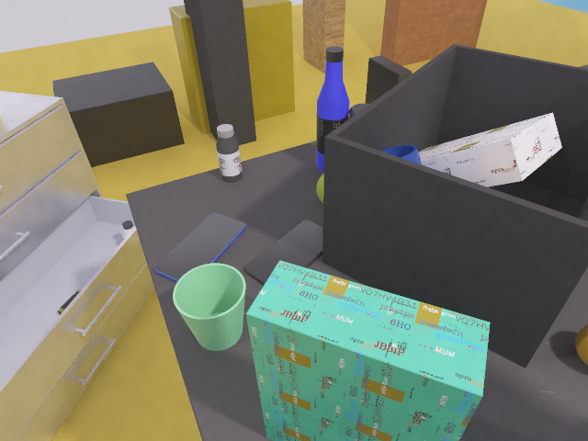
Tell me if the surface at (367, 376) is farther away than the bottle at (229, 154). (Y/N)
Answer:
N
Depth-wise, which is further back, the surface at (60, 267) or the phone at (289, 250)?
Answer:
surface at (60, 267)
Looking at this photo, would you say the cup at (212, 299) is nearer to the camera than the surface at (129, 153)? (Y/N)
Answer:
Y
